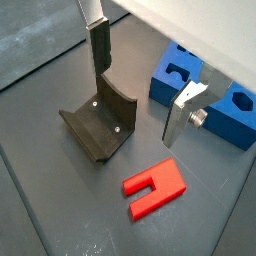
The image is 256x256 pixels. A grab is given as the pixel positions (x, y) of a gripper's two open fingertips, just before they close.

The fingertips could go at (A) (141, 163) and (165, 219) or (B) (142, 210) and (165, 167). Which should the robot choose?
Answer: A

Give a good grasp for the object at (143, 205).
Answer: [[144, 165], [163, 215]]

